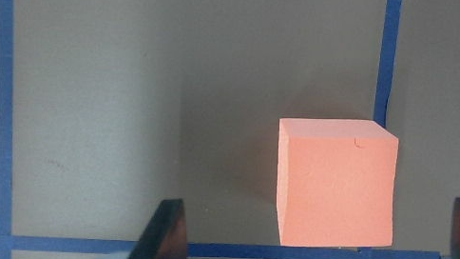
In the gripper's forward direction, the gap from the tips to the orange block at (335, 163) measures 0.08 meters.
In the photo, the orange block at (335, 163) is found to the right of the gripper.
